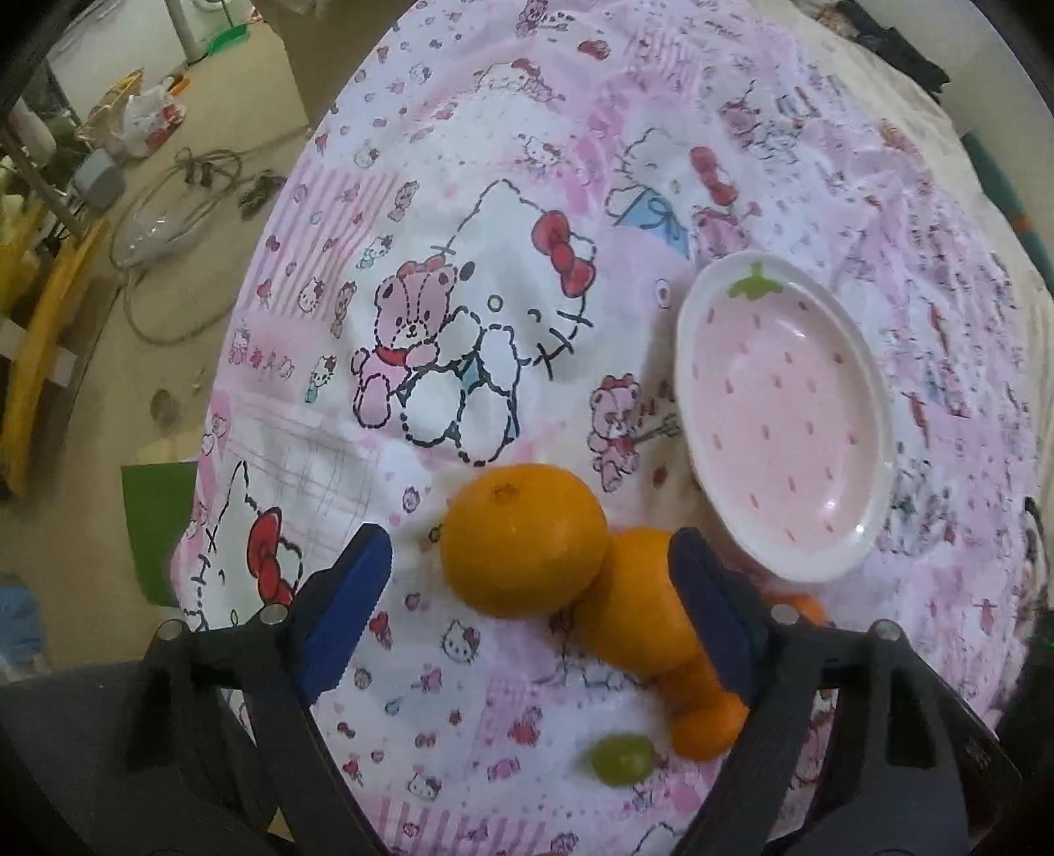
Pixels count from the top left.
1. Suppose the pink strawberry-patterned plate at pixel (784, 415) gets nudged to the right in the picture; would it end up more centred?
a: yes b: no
b
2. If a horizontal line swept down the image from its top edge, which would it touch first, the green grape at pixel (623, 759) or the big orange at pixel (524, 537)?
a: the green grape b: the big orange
b
